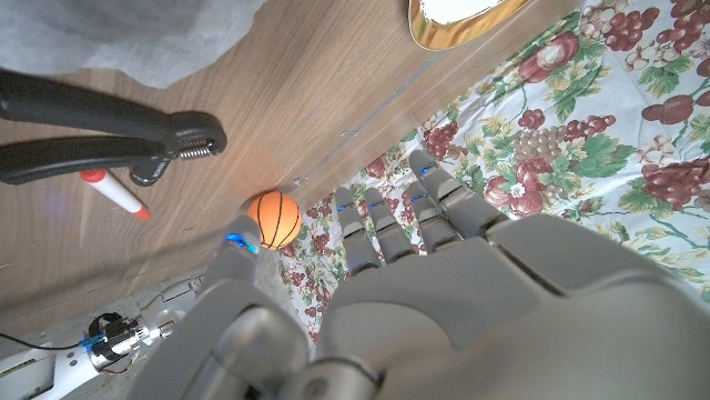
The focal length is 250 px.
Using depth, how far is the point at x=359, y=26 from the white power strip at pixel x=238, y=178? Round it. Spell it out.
no white power strip visible
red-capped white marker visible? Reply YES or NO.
YES
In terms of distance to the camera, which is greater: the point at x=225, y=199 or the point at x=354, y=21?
the point at x=225, y=199
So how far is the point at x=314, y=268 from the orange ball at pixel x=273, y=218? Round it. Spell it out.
fifty centimetres
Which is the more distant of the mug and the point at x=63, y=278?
not visible
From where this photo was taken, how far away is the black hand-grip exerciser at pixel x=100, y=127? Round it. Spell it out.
eighteen centimetres
